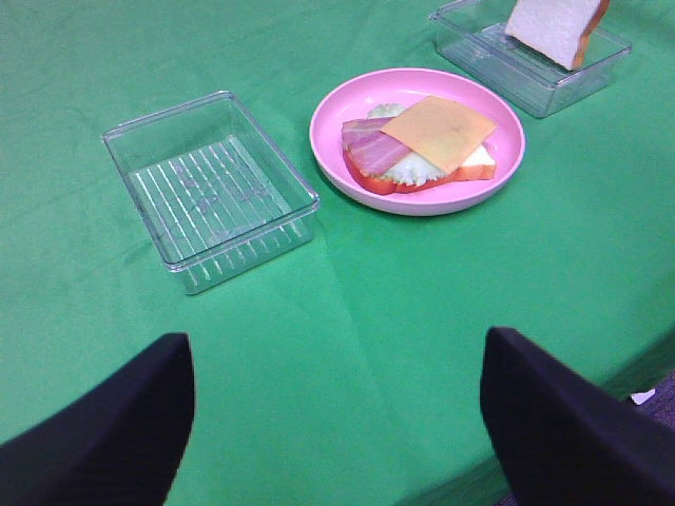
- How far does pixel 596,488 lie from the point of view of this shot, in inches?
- About 2.9 inches.
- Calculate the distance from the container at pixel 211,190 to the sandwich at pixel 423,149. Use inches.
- About 8.3 inches.
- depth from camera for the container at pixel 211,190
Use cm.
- About 51.0 centimetres.
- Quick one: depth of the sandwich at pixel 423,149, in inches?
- About 19.6 inches.
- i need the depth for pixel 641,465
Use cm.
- About 6.7 centimetres.
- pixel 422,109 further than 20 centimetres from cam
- Yes.
